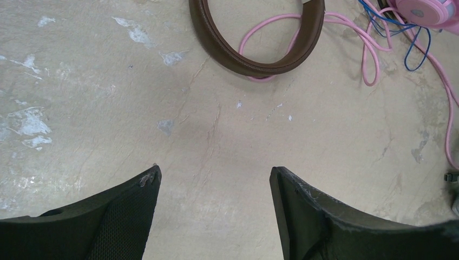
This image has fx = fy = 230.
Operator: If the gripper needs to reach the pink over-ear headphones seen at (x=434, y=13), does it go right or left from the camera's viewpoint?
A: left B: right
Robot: B
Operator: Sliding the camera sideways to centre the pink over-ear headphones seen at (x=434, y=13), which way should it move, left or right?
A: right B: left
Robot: A
